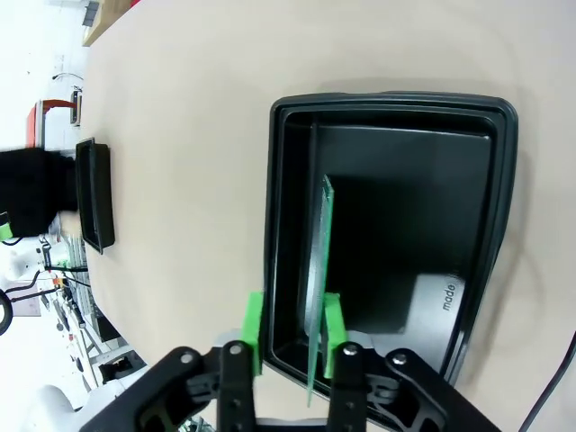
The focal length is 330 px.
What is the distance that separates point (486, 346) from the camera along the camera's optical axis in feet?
0.494

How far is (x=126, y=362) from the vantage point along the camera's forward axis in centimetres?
278.3

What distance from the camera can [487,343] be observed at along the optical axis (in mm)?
150

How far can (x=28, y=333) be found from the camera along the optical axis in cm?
203.1

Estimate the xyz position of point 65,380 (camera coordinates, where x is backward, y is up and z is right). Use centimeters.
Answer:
(-231.7, -152.1, -217.1)

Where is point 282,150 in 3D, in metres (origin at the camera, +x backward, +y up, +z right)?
(-0.192, 0.045, -0.004)

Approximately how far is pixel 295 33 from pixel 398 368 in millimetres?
217

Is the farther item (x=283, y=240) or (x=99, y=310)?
(x=99, y=310)

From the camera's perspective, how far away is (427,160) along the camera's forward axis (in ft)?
0.529

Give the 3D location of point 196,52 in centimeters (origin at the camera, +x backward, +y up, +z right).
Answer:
(-27.9, 17.1, -9.1)

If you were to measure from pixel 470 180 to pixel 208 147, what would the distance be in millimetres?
221

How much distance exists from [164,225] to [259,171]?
0.172 metres

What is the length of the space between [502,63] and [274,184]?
15.1cm

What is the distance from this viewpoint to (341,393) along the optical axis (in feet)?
0.270

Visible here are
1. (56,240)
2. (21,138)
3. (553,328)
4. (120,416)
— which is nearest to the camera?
(120,416)

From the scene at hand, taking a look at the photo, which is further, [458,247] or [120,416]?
[458,247]

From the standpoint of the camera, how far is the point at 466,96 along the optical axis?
119mm

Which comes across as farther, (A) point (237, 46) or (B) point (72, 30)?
(B) point (72, 30)

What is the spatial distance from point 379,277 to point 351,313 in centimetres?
3.5

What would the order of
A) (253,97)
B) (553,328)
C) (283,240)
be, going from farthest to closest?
(253,97) > (283,240) > (553,328)

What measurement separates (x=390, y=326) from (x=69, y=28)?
11.413ft

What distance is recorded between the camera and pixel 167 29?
12.24 inches

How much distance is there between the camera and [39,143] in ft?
3.678
